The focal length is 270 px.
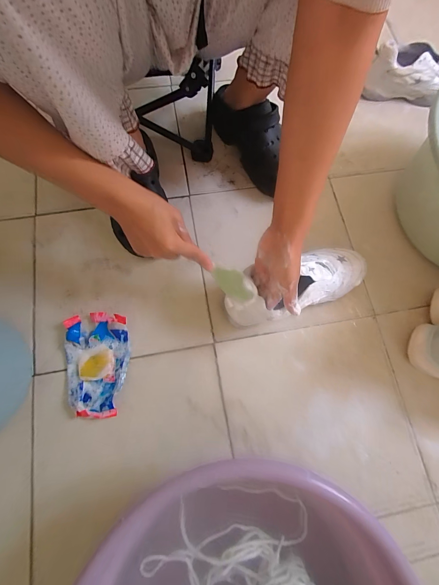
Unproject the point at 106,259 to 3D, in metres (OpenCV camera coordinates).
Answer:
(-0.211, -0.061, 0.499)

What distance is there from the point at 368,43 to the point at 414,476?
1.889 ft

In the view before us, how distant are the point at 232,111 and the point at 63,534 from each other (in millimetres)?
827

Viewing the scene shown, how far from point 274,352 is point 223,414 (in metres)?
0.13

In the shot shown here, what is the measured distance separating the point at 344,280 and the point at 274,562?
393mm

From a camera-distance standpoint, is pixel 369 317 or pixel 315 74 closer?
pixel 315 74

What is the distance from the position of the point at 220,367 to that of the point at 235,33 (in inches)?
19.37

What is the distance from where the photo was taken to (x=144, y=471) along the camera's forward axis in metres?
0.41

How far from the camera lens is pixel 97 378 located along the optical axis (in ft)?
1.42

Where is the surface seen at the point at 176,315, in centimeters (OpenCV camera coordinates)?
(-7.8, 4.1, 47.9)

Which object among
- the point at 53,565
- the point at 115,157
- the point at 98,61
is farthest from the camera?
the point at 53,565

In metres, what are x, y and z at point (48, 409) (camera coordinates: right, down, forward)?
(-0.278, 0.191, 0.433)

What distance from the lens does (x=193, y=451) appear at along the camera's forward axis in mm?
411

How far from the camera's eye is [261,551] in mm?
320

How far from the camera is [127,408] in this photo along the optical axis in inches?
17.36

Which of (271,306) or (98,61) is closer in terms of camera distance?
(98,61)

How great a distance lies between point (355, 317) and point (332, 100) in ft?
1.16

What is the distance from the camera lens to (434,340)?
42.1cm

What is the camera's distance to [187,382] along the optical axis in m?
0.45

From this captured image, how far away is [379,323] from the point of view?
485 millimetres

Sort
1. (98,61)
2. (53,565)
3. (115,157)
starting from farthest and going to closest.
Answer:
(53,565)
(115,157)
(98,61)

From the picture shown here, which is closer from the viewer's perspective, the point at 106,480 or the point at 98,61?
the point at 98,61

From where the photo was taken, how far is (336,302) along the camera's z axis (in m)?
0.49
